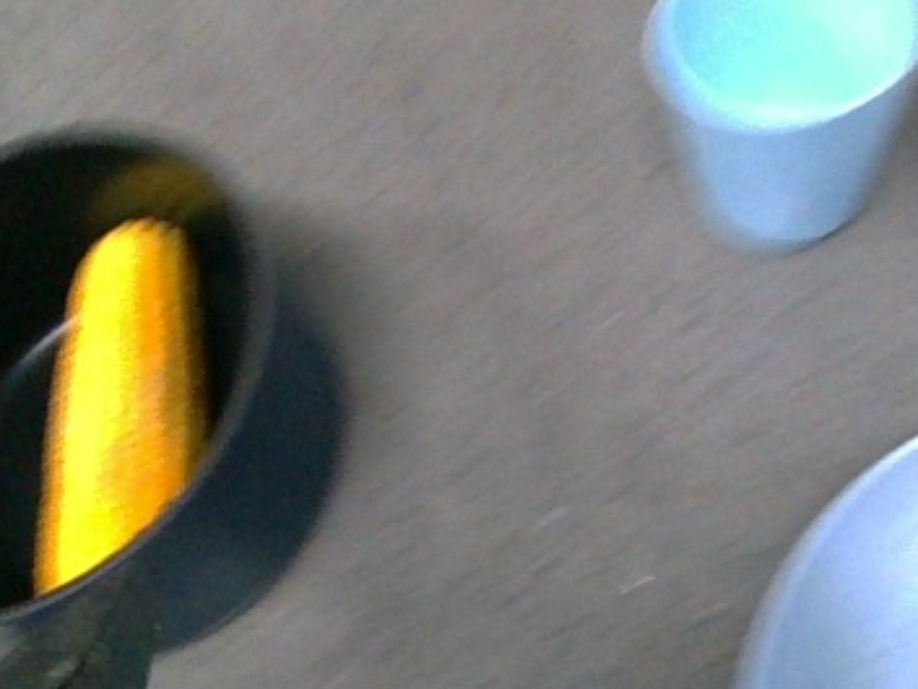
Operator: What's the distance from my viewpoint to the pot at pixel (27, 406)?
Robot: 0.406 m
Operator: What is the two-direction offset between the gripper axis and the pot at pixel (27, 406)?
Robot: 0.183 m to the left, then 0.150 m down
